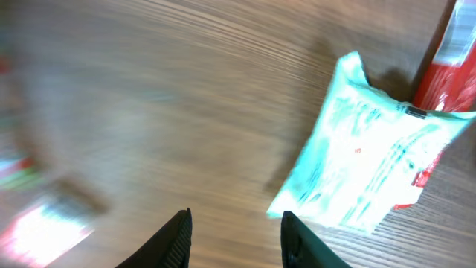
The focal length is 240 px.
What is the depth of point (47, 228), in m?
0.202
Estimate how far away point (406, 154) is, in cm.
14.6
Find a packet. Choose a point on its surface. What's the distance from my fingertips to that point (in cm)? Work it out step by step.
Where the fingertips would meet: at (235, 222), depth ≈ 9.5 cm
Packet: at (379, 138), depth ≈ 14.3 cm
Ahead = object depth - fingertip depth = 14.3 - 9.5 = 4.8 cm
Right of the fingertips ≈ 8.6 cm
Down from the fingertips ≈ -3.2 cm
Straight-line distance = sqrt(ahead^2 + right^2 + down^2) = sqrt(4.8^2 + 8.6^2 + (-3.2)^2) = 10.4 cm
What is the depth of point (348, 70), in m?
0.142
